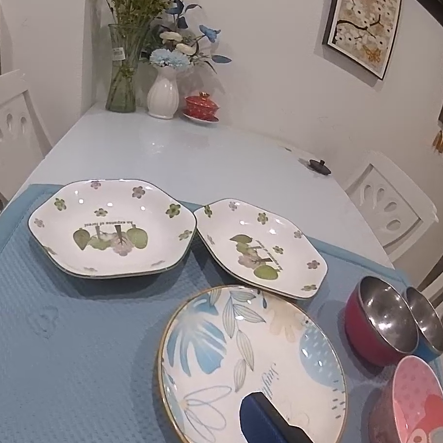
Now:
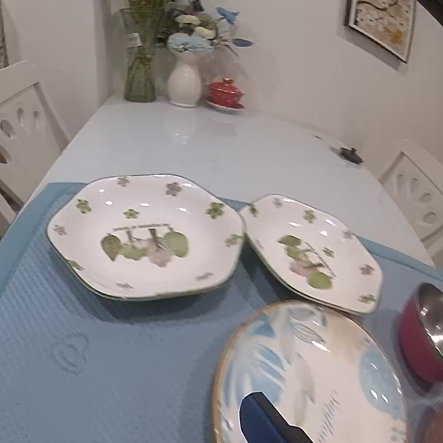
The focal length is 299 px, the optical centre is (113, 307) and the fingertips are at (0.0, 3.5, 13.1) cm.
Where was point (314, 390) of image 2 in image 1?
[254, 361]
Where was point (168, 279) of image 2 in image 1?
[127, 265]
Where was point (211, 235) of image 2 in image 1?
[168, 231]
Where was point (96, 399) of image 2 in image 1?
[62, 358]
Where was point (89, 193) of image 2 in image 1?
[65, 193]
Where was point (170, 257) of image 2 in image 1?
[130, 248]
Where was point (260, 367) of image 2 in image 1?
[203, 338]
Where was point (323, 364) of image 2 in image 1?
[264, 340]
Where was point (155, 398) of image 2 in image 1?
[111, 358]
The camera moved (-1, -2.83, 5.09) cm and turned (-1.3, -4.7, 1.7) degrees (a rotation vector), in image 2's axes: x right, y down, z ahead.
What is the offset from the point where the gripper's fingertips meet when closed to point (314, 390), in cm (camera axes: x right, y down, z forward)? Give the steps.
Match in image 1: (254, 361)
Lens distortion: too large to triangulate
Depth by eye ≈ 20.3 cm
Right of the camera ≈ 16.9 cm
Down from the camera ≈ 7.0 cm
Offset = (right, down, depth) - fingertips = (16.9, 7.0, 20.3) - (0.0, 3.5, 13.1) = (16.9, 3.5, 7.2) cm
Is that point where the fingertips would close? no
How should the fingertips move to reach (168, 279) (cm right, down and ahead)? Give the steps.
Match in image 1: (127, 265)
Lens distortion: small
Corrected for the turn = (127, 265) rotated by (1.3, 4.7, -1.7) degrees = (150, 257)
Parallax in y = 257 - 279 = -22 px
Pixels from centre = 257 - 307 = -50 px
Depth = (focal length * move down - pixels from centre * move ahead) / parallax = (299 * (-2.83) - (-50) * 5.09) / (-22) = (-846.17 - (-254.5)) / (-22) = -591.67 / (-22) = 26.9 cm
Right of the camera = (x - centre x) * depth / focal length = (168 - 113) * 26.9 / 299 = 4.9 cm
Down from the camera = (y - centre y) * depth / focal length = (279 - 307) * 26.9 / 299 = -2.5 cm
Offset = (right, down, depth) - fingertips = (4.9, -2.5, 26.9) - (0.0, 3.5, 13.1) = (4.9, -6.0, 13.8) cm
Is that point where the fingertips would close? no
